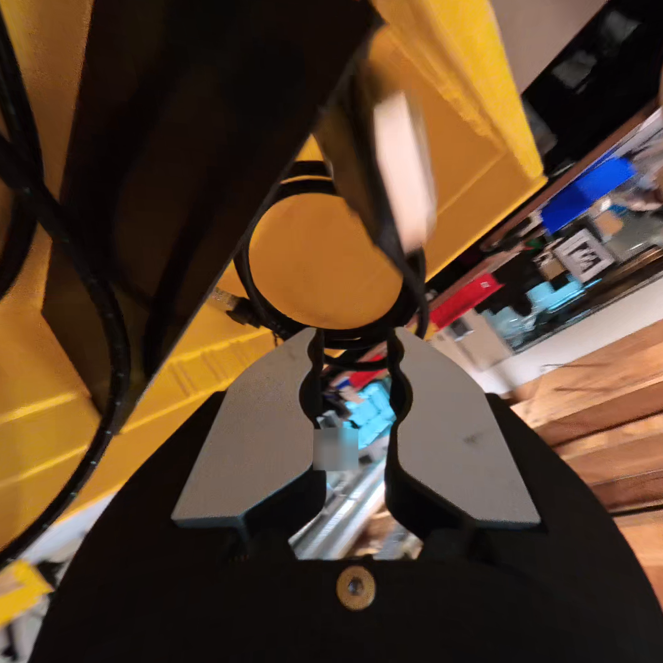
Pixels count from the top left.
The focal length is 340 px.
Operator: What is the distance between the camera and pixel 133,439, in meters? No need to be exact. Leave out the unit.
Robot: 0.18
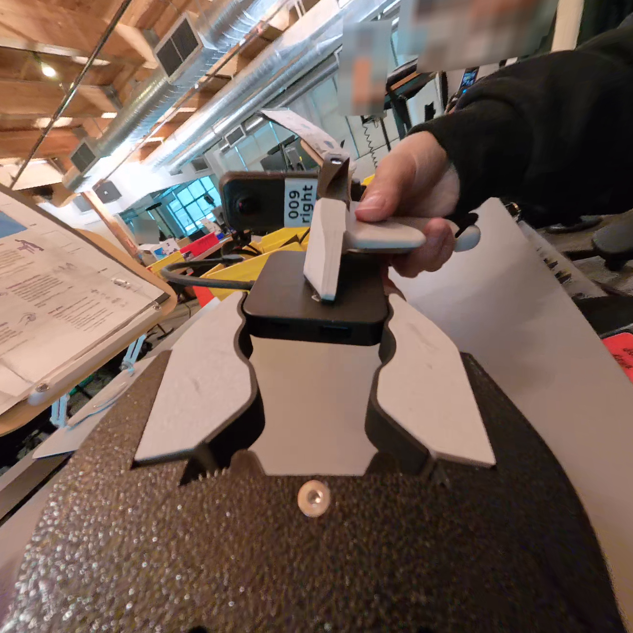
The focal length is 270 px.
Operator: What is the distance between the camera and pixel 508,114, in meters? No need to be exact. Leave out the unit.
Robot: 0.19
